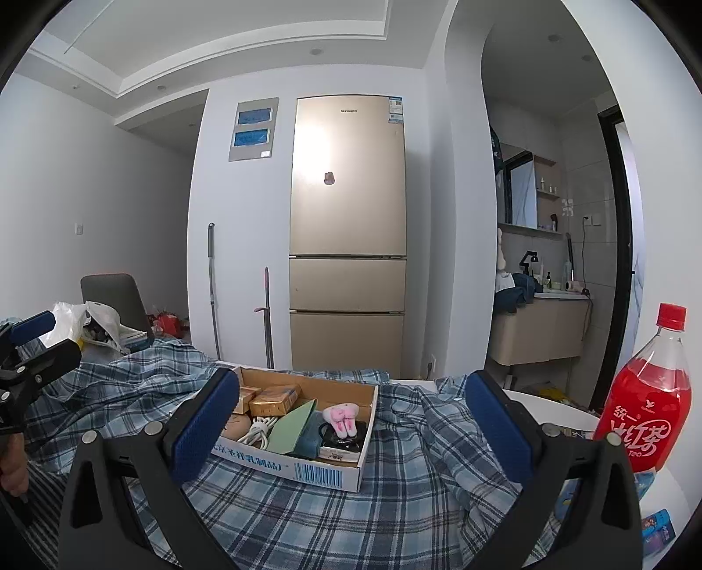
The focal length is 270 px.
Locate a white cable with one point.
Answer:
(259, 432)

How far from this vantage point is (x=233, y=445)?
9.27 inches

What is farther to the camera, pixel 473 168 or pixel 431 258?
pixel 431 258

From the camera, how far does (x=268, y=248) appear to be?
66.38 inches

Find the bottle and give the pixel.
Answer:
(645,395)

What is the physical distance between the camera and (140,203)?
231.6 cm

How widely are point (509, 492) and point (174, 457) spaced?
10.16 inches

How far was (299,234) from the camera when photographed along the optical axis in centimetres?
117.5

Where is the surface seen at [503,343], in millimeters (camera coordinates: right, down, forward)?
(855, 283, 1313)

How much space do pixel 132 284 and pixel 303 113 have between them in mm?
1135

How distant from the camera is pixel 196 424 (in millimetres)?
70

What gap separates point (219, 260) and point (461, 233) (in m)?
1.530

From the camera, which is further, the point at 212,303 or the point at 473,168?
the point at 212,303

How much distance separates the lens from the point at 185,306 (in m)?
3.273

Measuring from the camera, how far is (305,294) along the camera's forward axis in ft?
3.972

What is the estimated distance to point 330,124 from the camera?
1.098 metres

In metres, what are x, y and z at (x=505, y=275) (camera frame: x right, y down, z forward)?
(0.824, -0.094, 1.265)

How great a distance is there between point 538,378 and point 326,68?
9.693 feet

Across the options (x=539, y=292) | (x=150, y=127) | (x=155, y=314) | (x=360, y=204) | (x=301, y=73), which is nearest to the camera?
(x=360, y=204)

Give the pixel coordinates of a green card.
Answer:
(294, 428)

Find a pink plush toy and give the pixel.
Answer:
(341, 417)
